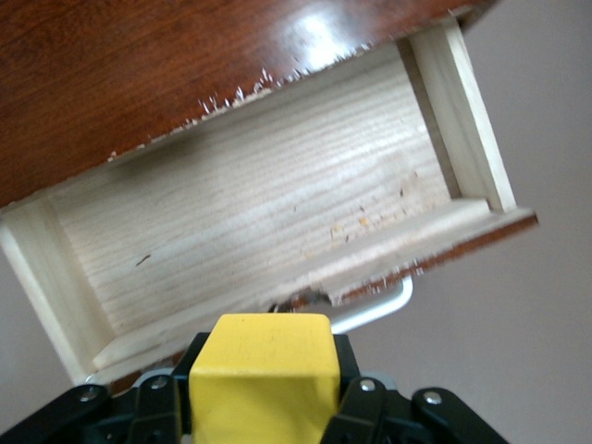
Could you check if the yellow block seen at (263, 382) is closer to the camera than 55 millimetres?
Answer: no
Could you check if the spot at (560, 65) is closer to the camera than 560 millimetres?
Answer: yes
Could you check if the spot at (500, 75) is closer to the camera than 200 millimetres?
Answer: no
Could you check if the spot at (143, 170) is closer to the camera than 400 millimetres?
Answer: yes
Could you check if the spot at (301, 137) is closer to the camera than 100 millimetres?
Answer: no
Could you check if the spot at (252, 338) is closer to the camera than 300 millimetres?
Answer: yes
